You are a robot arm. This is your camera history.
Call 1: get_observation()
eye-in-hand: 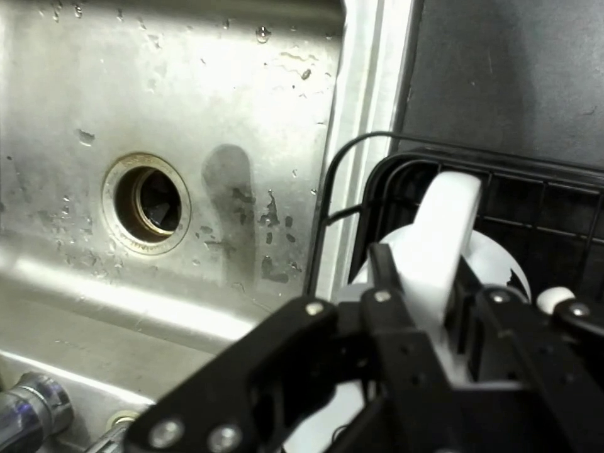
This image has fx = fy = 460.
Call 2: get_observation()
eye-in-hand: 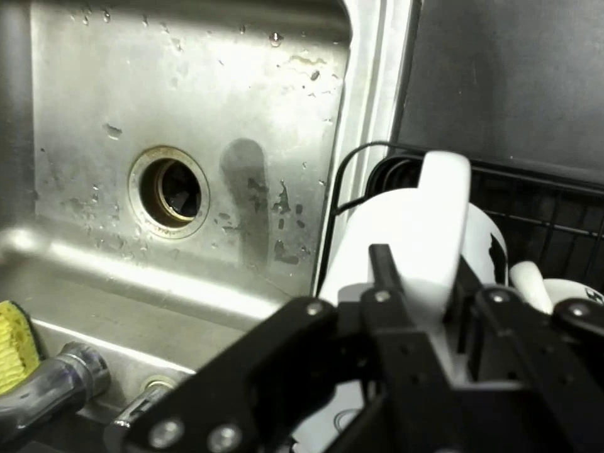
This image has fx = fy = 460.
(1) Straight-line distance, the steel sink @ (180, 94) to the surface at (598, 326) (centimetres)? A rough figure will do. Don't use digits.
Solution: Fifty-one centimetres
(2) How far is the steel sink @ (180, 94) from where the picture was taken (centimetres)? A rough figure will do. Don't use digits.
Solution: Fifty-four centimetres
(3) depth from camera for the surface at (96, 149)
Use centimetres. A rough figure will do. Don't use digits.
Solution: Sixty centimetres
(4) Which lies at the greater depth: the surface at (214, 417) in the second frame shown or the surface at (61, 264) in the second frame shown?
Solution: The surface at (61, 264) in the second frame shown
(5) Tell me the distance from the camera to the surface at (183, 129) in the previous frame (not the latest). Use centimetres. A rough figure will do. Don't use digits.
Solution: Forty-nine centimetres
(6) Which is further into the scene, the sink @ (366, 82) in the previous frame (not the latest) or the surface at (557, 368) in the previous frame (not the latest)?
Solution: The sink @ (366, 82) in the previous frame (not the latest)
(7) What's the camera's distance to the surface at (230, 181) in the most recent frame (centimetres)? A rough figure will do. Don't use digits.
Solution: Fifty-five centimetres
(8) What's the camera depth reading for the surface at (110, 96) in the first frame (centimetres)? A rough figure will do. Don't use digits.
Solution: Fifty-one centimetres
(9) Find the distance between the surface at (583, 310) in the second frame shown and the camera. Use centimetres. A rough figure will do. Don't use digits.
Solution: Eleven centimetres
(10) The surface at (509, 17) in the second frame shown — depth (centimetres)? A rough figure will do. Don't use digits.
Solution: Thirty centimetres
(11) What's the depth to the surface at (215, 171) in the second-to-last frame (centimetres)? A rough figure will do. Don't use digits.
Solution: Forty-nine centimetres
